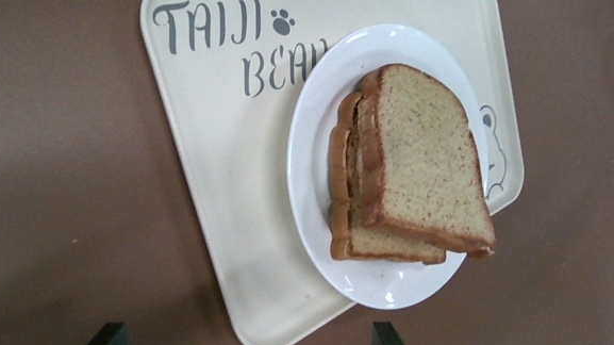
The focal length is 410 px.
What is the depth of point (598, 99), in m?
0.585
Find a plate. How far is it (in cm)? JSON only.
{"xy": [378, 284], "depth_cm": 32.5}
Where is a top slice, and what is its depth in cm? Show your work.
Pixel: (416, 154)
Edges: (393, 64), (431, 243)
Span in the image = √((431 − 393)² + (243 − 64)²) = 183 px
Physical span ≈ 13.5 cm
Depth = focal length × physical span ÷ span in the image = 410 × 13.5 ÷ 183 = 30.2 cm
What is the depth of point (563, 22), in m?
0.530
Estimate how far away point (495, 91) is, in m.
0.444
